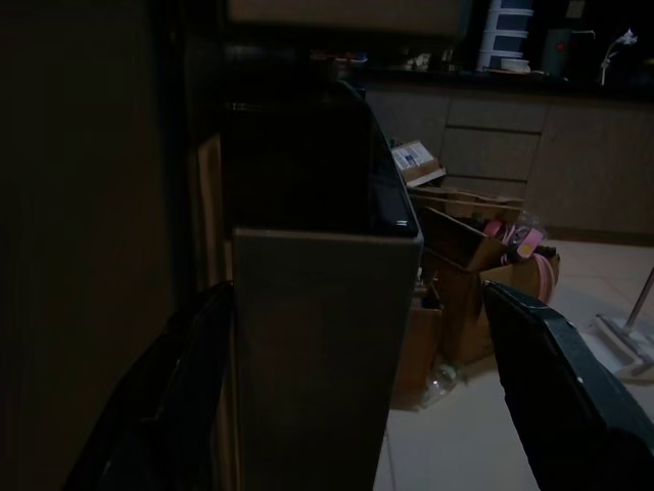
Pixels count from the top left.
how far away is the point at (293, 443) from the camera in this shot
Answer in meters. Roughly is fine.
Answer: About 0.13 m.
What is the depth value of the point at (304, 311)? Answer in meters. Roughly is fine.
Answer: Its depth is about 0.11 m.
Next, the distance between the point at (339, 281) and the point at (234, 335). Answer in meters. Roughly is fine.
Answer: Best guess: 0.03 m.
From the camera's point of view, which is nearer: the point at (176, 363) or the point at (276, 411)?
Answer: That would be the point at (176, 363).
